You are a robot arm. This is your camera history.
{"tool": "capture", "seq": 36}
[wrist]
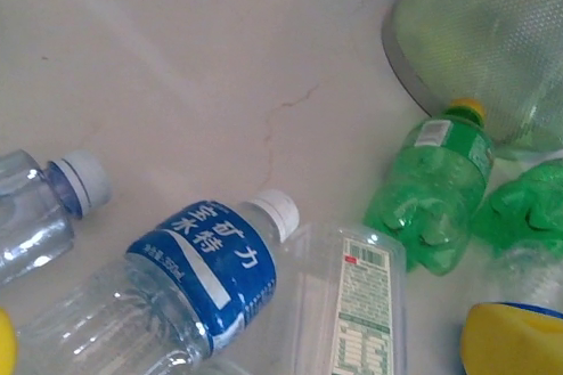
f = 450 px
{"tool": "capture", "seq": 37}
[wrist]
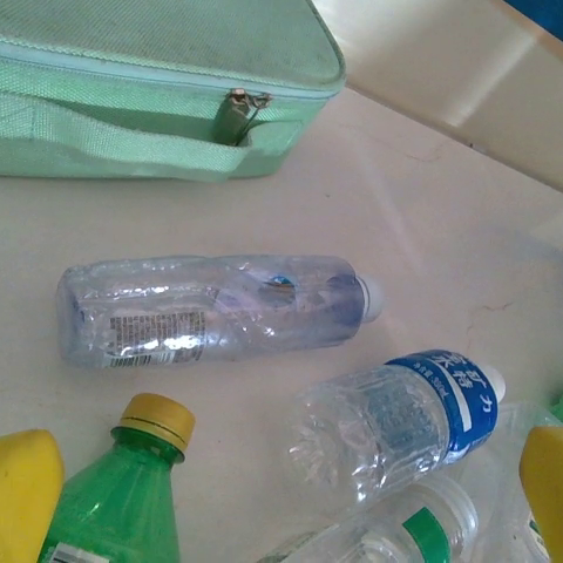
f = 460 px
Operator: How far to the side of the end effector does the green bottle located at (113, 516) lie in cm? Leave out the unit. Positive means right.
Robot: -5.9
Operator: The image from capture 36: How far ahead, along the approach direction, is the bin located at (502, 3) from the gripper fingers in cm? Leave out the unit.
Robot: 27.3
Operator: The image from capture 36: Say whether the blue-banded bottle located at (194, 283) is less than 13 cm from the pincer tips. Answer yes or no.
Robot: yes
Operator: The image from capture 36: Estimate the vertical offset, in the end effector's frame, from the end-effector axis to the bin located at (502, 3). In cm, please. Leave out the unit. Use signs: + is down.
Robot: -3.7
